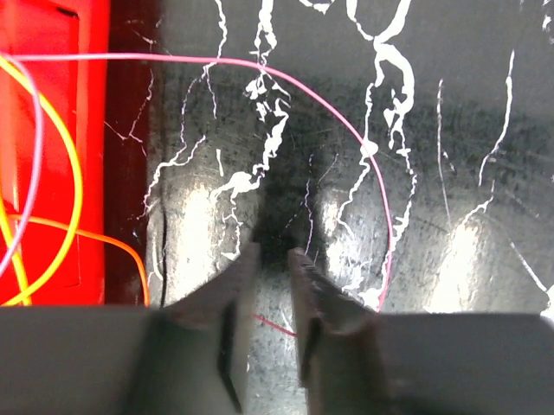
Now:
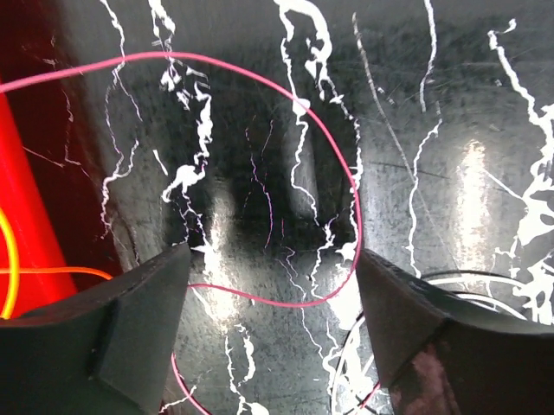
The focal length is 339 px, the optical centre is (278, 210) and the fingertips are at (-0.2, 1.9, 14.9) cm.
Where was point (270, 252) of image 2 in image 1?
[296, 278]
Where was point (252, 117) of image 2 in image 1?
[320, 145]
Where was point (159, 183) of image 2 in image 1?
[211, 182]
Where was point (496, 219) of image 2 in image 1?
[519, 304]
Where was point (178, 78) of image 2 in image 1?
[263, 90]
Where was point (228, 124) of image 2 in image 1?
[296, 145]
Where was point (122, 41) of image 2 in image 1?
[222, 42]
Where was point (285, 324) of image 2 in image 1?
[288, 353]
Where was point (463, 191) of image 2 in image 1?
[495, 270]
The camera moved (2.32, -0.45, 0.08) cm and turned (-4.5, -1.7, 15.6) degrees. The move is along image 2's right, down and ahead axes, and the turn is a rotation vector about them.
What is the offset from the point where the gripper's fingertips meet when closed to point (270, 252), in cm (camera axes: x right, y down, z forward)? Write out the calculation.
In image 1: (296, 278)
Lens distortion: small
Without the rotation = (296, 278) rotated by (4.5, 1.7, -15.6) degrees = (320, 243)
Parallax in x = 320 - 270 = 50 px
Pixels from centre = 320 - 278 = 42 px
Depth = (focal length * move right - pixels from centre * move ahead) / parallax = (339 * 2.32 - 42 * 0.08) / 50 = (786.48 - 3.36) / 50 = 783.12 / 50 = 15.7 cm
Right of the camera = (x - centre x) * depth / focal length = (270 - 278) * 15.7 / 339 = -0.4 cm
Down from the camera = (y - centre y) * depth / focal length = (252 - 210) * 15.7 / 339 = 1.9 cm
From the fingertips = (right, down, depth) - fingertips = (-0.4, 1.9, 15.7) - (-0.2, 1.9, 14.9) = (-0.2, 0.0, 0.8) cm
Between the fingers? yes
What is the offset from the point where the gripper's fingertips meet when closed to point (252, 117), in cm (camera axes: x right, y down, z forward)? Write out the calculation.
In image 1: (320, 145)
Lens distortion: small
Without the rotation = (320, 145) rotated by (4.5, 1.7, -15.6) degrees = (308, 106)
Parallax in x = 308 - 252 = 56 px
Pixels from centre = 308 - 278 = 30 px
Depth = (focal length * move right - pixels from centre * move ahead) / parallax = (339 * 2.32 - 30 * 0.08) / 56 = (786.48 - 2.4) / 56 = 784.08 / 56 = 14.0 cm
Right of the camera = (x - centre x) * depth / focal length = (252 - 278) * 14.0 / 339 = -1.1 cm
Down from the camera = (y - centre y) * depth / focal length = (117 - 210) * 14.0 / 339 = -3.8 cm
From the fingertips = (right, down, depth) - fingertips = (-1.1, -3.8, 14.0) - (-0.2, 1.9, 14.9) = (-0.9, -5.7, -0.9) cm
Between the fingers? no
